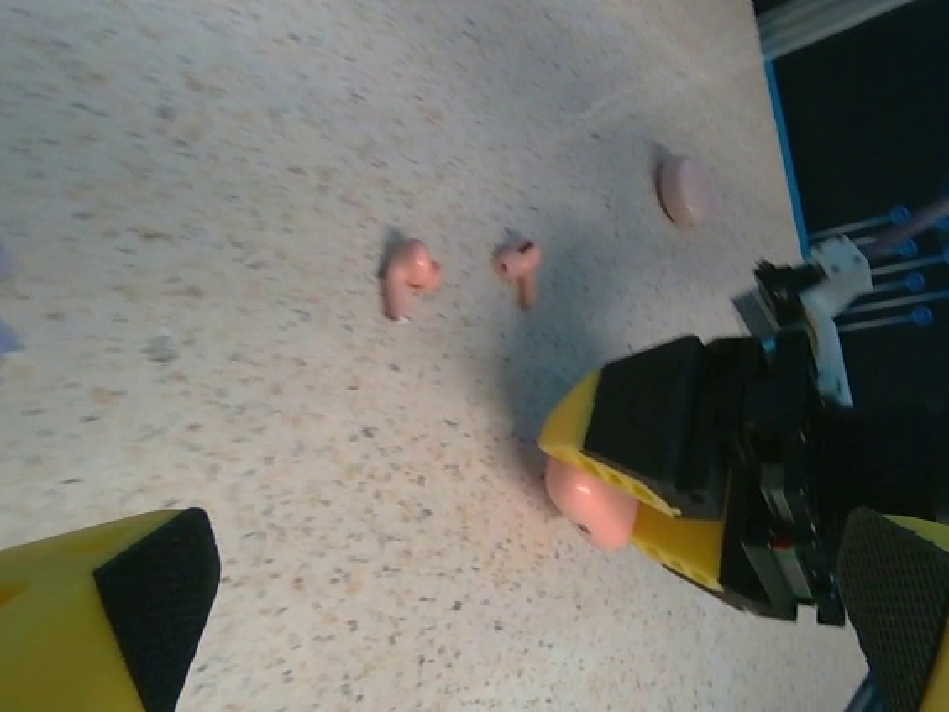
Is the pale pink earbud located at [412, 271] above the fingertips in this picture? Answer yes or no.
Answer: Yes
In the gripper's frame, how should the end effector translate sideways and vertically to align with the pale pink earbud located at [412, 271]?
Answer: Left: 4.4 centimeters / down: 2.5 centimeters
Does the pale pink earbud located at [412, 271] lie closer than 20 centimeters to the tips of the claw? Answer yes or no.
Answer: Yes
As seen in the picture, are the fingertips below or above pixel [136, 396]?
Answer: Below
